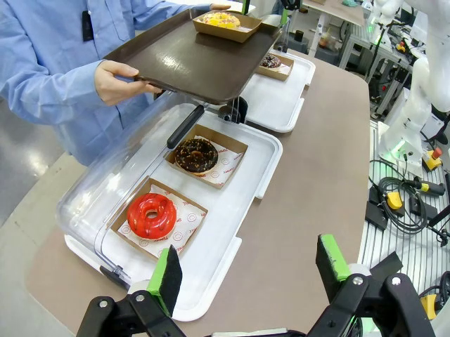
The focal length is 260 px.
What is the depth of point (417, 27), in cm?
136.6
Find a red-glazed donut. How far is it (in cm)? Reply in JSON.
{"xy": [153, 228], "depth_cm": 42.5}
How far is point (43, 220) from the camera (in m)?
1.26
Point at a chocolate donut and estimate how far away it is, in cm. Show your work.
Position in the image: (195, 154)
Opposite edges: (175, 156), (217, 156)
Apparent span = 217 − 175 = 42 px
Actual span ≈ 9.0 cm
Depth = focal length × actual span / apparent span = 260 × 9.0 / 42 = 55.7 cm
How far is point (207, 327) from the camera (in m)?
0.37
